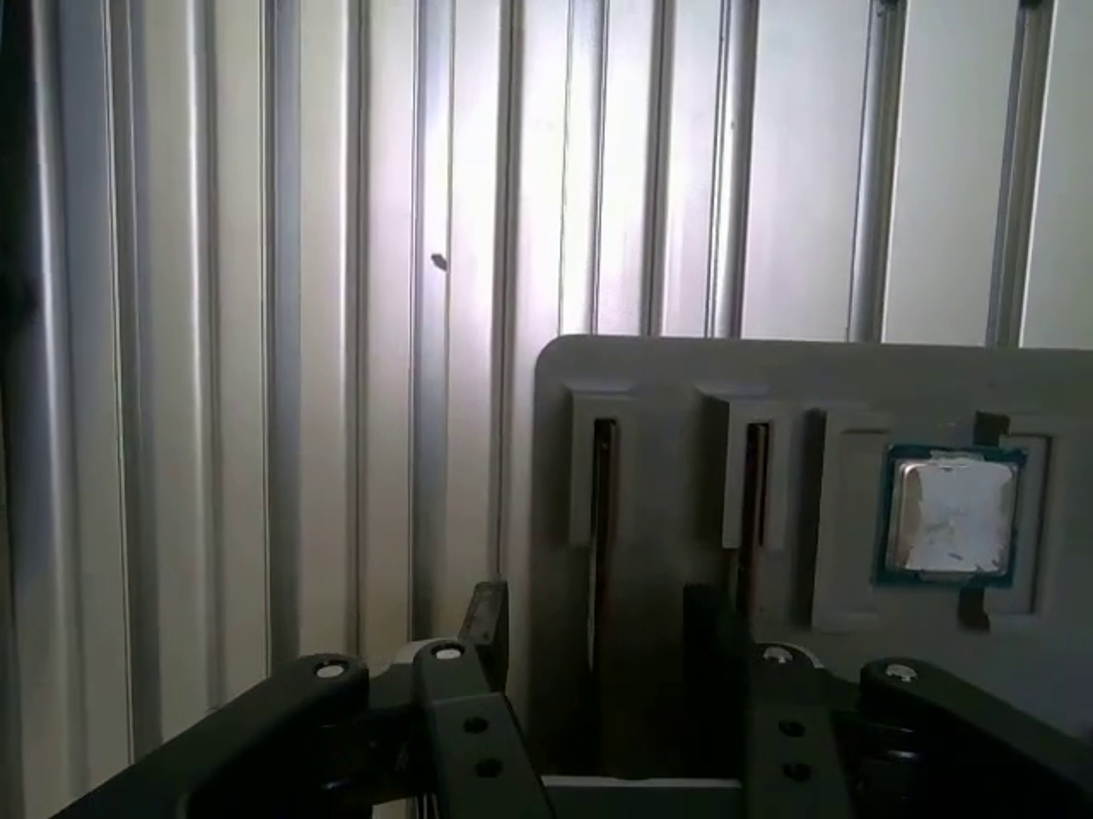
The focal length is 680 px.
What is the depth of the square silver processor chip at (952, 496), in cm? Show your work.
Actual size ≈ 3.2 cm
Edge pixels: (947, 577), (956, 452)
Apparent size = √((956 − 947)² + (577 − 452)²) = 125 px
Depth = focal length × actual size ÷ apparent size = 680 × 3.2 ÷ 125 = 17.4 cm
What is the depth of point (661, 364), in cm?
17.6
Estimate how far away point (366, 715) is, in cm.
10.0
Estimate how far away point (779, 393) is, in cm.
17.6
